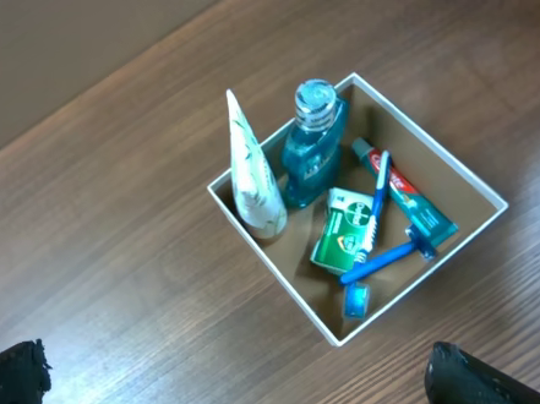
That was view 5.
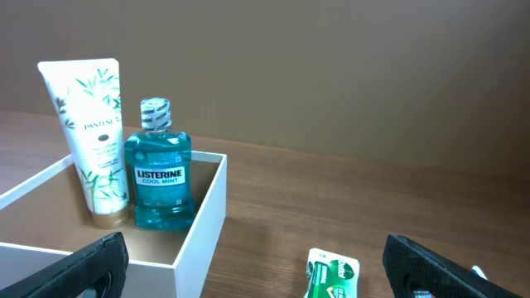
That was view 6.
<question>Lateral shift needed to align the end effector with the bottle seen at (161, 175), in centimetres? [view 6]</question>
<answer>12 cm to the left</answer>
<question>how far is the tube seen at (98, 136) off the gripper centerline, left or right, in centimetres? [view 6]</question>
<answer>19 cm to the left</answer>
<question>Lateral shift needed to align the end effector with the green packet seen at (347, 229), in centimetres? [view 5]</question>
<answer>11 cm to the right</answer>
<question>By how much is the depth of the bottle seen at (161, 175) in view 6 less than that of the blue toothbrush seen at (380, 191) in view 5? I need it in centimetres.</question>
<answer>10 cm</answer>
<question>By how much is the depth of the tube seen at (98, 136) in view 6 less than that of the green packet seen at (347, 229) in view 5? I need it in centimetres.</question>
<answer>12 cm</answer>
